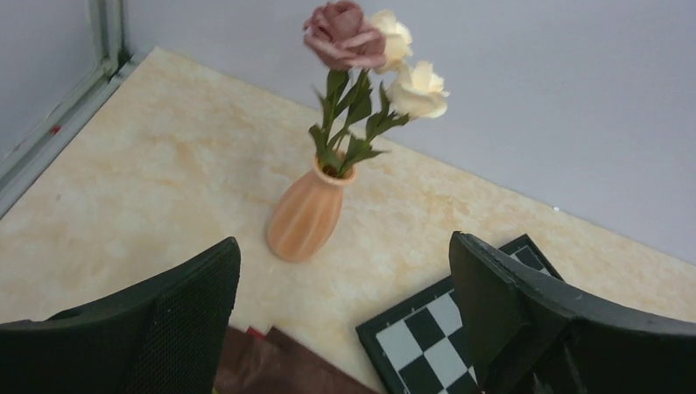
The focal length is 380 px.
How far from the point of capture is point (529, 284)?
93 mm

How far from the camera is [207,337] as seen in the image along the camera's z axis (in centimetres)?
11.1

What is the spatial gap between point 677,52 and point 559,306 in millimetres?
529

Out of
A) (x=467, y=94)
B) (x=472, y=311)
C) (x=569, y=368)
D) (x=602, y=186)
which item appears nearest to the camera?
(x=569, y=368)

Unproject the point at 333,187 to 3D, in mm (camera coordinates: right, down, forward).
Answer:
(-11, -7, 304)

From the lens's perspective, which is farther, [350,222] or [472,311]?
[350,222]

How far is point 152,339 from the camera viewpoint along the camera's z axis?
82 millimetres

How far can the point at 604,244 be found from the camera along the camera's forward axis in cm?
63.6

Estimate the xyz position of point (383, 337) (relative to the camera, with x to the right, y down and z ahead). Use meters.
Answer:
(0.033, 0.131, 0.352)

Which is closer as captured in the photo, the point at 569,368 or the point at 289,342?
the point at 569,368

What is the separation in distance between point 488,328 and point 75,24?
1.675ft

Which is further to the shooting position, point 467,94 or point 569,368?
point 467,94

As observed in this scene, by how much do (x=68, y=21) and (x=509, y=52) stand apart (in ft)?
1.634

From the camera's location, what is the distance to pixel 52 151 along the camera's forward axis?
357mm

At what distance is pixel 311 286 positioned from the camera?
14.82 inches

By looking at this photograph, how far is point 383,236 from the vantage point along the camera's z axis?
451mm

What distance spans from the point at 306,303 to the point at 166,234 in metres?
0.146

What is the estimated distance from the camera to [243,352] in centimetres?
30.6

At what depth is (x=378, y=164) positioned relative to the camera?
1.729 ft

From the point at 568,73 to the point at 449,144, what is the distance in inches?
6.94

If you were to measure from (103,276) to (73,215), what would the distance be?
65mm

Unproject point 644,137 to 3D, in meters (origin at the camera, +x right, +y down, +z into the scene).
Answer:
(0.417, -0.083, 0.523)

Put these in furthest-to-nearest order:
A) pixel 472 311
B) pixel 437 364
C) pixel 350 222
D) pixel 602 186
pixel 602 186, pixel 350 222, pixel 437 364, pixel 472 311
